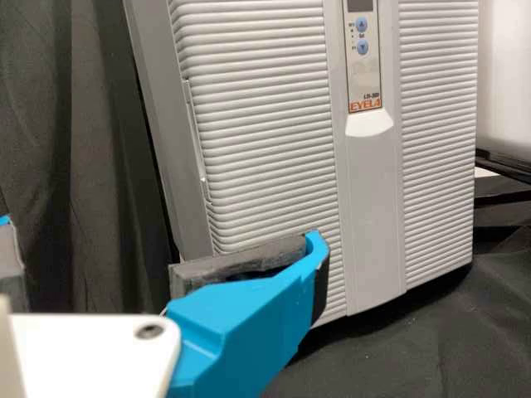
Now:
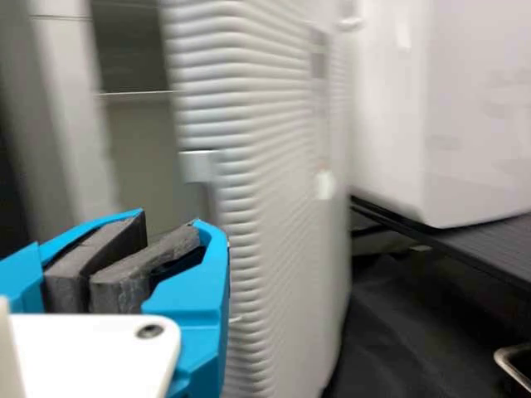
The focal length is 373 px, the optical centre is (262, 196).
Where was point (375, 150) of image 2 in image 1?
[517, 89]
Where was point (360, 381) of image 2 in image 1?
[483, 353]
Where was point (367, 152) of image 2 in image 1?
[506, 94]
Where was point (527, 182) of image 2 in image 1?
out of view
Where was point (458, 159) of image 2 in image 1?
out of view
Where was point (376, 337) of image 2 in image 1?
[506, 311]
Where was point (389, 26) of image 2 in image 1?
out of view
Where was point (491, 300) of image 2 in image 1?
out of view
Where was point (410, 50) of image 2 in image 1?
out of view
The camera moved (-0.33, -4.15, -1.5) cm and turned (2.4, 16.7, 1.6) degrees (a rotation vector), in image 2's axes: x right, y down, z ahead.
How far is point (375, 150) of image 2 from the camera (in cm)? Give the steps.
In image 1: (517, 89)
Lens distortion: small
With the camera's turn undone = (517, 89) rotated by (-2.4, -16.7, -1.6) degrees = (377, 114)
Shift in y = 114 - 150 = -36 px
Pixels from centre = 114 - 196 = -82 px
Depth = (focal length × move down - pixels from centre × move ahead) / shift = (373 × (-4.15) - (-82) × (-1.5)) / (-36) = (-1547.95 - 123) / (-36) = -1670.95 / (-36) = 46.4 cm
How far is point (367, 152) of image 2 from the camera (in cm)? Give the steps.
In image 1: (506, 94)
Lens distortion: small
With the camera's turn undone = (506, 94) rotated by (-2.4, -16.7, -1.6) degrees = (369, 118)
Shift in y = 118 - 152 = -34 px
Pixels from centre = 118 - 196 = -78 px
Depth = (focal length × move down - pixels from centre × move ahead) / shift = (373 × (-4.15) - (-78) × (-1.5)) / (-34) = (-1547.95 - 117) / (-34) = -1664.95 / (-34) = 49.0 cm
